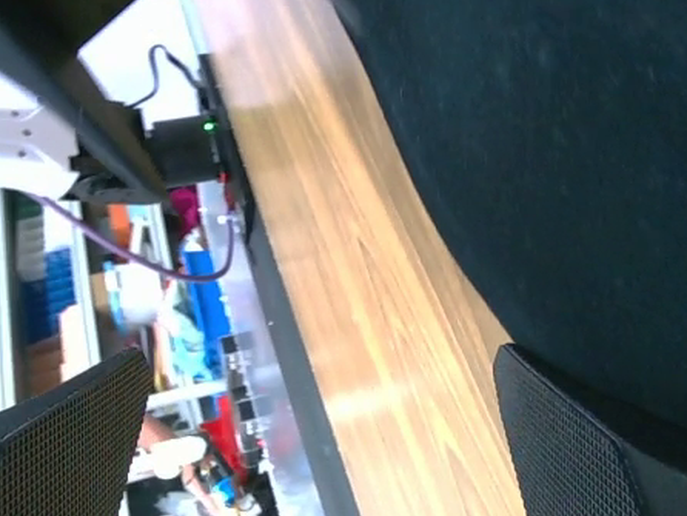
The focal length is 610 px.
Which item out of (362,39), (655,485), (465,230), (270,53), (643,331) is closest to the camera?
(655,485)

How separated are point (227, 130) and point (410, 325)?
0.378 m

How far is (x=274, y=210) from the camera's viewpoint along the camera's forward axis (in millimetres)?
413

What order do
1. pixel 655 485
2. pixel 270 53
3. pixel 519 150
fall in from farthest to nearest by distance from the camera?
pixel 270 53
pixel 519 150
pixel 655 485

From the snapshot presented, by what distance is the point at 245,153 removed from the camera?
1.580ft

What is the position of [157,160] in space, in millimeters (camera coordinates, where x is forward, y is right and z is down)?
(537, -163, -85)

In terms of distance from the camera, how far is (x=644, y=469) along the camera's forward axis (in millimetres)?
77

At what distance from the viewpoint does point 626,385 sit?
104 mm

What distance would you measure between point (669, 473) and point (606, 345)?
3.7 centimetres

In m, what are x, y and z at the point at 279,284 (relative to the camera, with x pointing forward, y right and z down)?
(0.450, -0.047, 0.019)

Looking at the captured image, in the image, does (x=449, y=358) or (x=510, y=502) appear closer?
(x=510, y=502)

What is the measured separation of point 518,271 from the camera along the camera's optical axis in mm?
129

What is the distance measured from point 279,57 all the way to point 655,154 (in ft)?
0.812

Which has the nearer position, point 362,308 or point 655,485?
point 655,485

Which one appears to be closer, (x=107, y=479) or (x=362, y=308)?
(x=107, y=479)

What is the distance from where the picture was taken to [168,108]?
556 mm

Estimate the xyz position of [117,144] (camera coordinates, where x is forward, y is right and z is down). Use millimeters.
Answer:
(187, -69, -35)

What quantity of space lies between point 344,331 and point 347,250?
0.052 metres

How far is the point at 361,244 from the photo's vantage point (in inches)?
9.65

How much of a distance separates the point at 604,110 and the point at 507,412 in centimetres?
7.6

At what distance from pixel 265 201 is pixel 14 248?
252.4 cm

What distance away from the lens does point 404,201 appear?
7.58 inches

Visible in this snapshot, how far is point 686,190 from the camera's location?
0.084 metres
